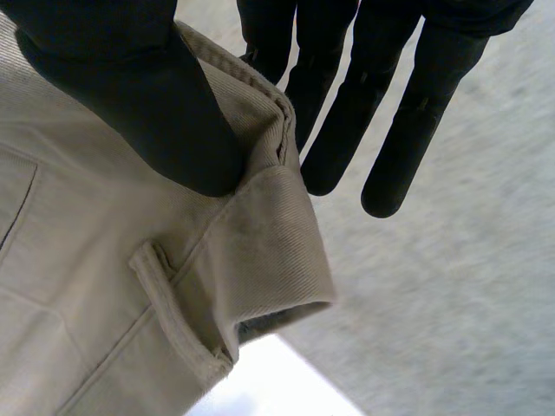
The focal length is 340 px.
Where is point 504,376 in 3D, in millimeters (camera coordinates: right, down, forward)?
(376, 281, 553)

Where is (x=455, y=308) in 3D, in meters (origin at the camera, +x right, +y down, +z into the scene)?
(0.303, 0.172, 0.567)

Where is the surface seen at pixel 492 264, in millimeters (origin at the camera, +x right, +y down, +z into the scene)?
(346, 95, 538)

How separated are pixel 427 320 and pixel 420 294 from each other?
4.7 cm

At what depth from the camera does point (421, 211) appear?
566 mm

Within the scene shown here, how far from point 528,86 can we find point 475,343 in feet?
1.335

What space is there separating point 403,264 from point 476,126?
0.248m

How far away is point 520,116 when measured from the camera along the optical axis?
48.4 centimetres

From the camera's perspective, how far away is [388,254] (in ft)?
1.956

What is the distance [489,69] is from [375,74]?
1.522 ft

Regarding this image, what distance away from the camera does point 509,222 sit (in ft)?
1.705

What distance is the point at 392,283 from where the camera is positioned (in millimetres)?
600

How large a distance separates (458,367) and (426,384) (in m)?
0.064

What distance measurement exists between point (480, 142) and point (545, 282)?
0.773 feet

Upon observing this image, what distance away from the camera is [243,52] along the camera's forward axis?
2.163ft

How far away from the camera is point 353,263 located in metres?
0.621

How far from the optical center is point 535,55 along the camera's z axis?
46.0 centimetres

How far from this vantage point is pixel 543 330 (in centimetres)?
52.5
